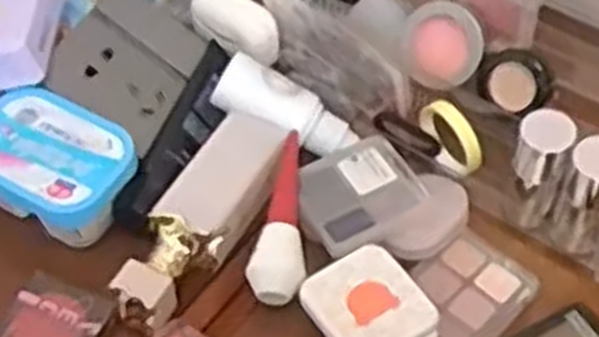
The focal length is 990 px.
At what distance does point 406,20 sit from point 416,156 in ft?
0.246

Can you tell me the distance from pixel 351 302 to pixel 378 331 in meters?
0.020

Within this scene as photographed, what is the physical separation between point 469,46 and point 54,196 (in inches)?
9.18

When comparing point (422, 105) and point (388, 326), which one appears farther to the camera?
point (422, 105)

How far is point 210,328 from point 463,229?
0.140 m

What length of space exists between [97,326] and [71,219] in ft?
0.183

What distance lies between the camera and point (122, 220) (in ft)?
1.731

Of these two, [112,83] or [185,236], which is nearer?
[185,236]

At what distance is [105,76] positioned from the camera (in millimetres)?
573

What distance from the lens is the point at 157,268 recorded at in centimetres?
48.6

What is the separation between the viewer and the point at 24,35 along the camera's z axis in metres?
0.519

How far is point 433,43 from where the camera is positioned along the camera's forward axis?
0.545 metres

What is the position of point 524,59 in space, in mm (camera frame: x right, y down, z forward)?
(120, -58, 537)

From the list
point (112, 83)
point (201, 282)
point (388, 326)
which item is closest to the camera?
point (388, 326)

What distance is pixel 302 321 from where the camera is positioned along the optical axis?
500mm

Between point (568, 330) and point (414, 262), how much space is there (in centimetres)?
8.0

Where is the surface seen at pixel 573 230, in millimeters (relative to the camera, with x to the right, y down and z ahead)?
(139, 32, 514)

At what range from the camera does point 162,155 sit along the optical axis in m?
0.526

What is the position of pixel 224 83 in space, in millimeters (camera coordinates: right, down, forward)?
(-41, -47, 540)

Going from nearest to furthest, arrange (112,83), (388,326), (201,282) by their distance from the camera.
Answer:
(388,326), (201,282), (112,83)

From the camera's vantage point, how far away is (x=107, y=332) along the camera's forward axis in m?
0.484

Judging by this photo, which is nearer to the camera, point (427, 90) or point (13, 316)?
point (13, 316)

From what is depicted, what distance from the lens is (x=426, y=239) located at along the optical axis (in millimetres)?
510
